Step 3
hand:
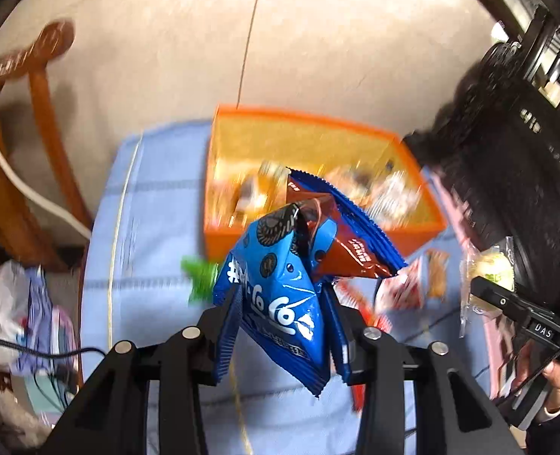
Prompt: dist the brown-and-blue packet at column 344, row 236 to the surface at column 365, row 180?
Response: 13.1 inches

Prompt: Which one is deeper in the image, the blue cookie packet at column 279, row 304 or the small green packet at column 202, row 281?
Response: the small green packet

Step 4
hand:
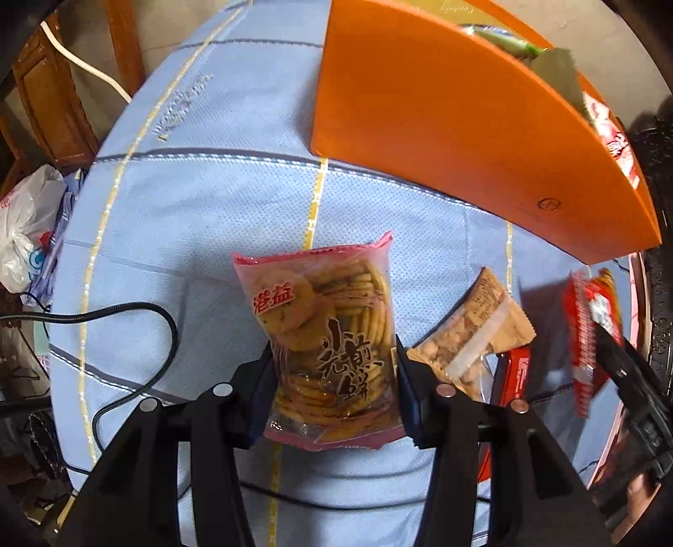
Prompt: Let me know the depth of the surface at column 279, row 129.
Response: 6.1 inches

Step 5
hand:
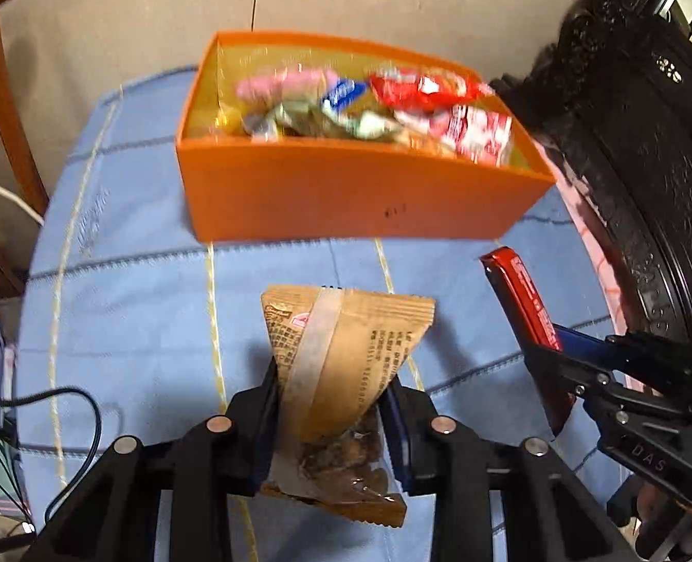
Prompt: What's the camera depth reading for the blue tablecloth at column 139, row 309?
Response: 8.6 inches

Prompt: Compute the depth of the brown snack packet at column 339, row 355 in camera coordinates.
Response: 3.8 inches

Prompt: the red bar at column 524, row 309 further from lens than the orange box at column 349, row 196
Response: nope

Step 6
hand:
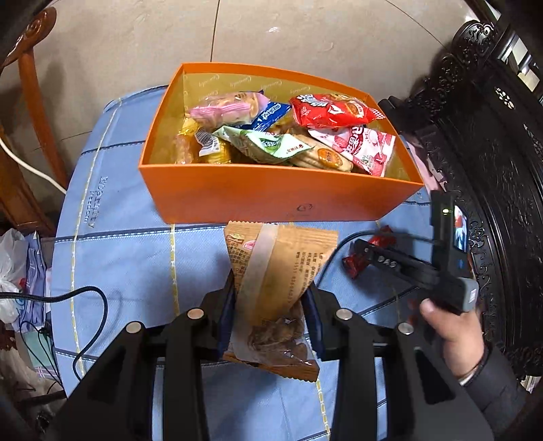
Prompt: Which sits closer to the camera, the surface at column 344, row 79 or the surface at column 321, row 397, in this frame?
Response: the surface at column 321, row 397

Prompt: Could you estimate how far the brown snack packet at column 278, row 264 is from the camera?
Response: 3.8 inches

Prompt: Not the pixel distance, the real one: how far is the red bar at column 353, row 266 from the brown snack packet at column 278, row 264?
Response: 7.9 inches

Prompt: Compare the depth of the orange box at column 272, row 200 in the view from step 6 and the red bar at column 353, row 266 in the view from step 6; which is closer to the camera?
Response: the orange box

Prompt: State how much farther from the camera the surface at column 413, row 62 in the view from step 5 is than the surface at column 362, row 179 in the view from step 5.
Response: 4.2 inches

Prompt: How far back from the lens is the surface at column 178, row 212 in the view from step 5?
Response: 10.4 inches

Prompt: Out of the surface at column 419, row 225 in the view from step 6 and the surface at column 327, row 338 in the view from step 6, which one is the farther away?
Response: the surface at column 419, row 225 in the view from step 6

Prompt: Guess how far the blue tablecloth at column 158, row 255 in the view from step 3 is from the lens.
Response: 11.2 inches

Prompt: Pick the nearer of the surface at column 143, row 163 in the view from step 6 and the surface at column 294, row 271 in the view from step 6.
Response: the surface at column 294, row 271 in the view from step 6

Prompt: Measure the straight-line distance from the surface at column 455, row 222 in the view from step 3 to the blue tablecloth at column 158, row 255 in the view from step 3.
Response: 25.3 inches

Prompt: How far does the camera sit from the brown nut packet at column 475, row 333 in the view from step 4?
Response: 5.9 inches

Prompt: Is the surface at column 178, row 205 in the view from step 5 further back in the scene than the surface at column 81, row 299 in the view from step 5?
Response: yep

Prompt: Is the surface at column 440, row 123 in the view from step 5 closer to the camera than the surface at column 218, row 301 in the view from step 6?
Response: nope

